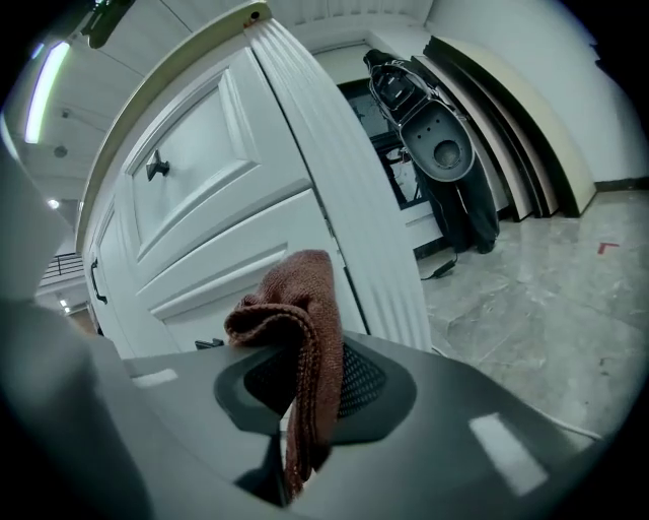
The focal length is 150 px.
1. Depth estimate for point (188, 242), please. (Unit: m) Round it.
0.12
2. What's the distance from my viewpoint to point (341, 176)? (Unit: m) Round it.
0.10
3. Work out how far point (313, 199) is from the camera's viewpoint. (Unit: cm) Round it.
10
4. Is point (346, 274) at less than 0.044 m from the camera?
nope
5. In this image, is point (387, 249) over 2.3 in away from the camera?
yep
